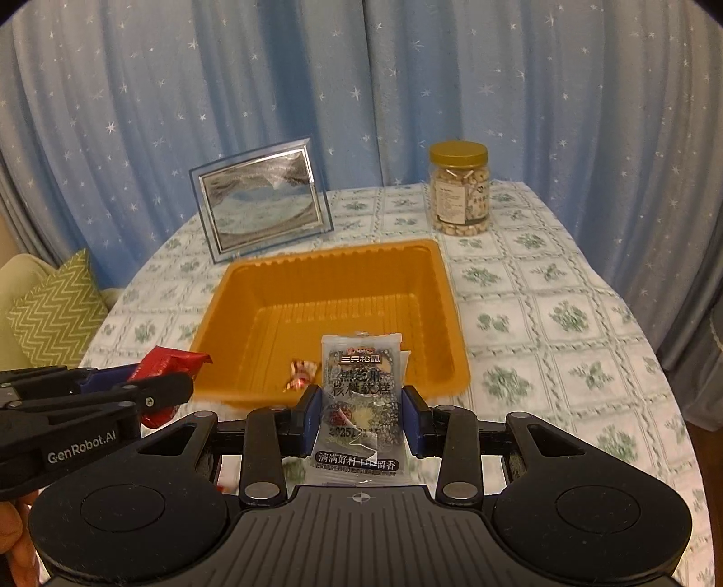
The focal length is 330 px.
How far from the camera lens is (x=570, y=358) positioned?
316mm

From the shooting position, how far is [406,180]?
0.739 m

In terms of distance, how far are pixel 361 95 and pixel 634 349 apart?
659 mm

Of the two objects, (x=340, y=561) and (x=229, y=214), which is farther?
(x=229, y=214)

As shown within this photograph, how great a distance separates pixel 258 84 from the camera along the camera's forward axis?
60.7 centimetres

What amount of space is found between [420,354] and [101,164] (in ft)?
3.413

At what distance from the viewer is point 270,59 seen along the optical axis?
574 mm

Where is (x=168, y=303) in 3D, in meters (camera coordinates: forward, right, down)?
(0.488, -0.315, -0.014)

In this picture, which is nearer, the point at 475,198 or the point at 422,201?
the point at 475,198

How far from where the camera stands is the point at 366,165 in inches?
27.54

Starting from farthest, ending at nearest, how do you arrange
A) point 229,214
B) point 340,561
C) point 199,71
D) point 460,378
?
point 199,71 → point 229,214 → point 460,378 → point 340,561

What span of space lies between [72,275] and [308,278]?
0.853 m

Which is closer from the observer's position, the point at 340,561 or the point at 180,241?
the point at 340,561

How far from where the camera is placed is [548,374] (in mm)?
308

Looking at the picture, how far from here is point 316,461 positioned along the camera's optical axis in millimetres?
120

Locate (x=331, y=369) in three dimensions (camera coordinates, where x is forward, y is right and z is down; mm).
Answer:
(144, -13, 25)

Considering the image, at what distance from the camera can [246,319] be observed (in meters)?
0.416

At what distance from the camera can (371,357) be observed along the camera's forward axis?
146 millimetres

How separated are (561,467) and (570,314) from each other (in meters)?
0.369

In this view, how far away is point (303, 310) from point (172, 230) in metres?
0.710

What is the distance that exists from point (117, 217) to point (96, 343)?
66.8cm

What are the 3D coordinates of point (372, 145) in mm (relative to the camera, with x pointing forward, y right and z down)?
(672, 25, -363)

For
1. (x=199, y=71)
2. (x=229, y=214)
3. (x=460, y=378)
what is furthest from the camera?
(x=199, y=71)
